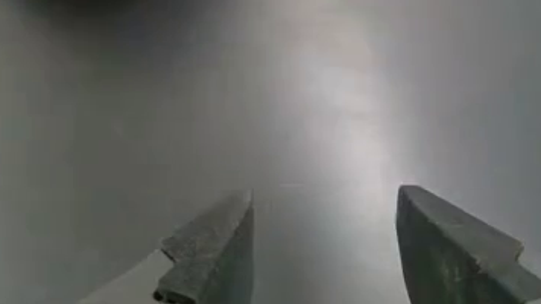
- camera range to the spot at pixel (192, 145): 0.262 metres.
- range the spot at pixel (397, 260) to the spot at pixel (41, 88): 0.210 metres.
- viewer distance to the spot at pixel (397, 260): 0.248 metres.
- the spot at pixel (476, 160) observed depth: 0.257 metres.
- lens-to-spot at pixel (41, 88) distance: 0.269 metres.
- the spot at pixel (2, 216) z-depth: 0.257 metres.
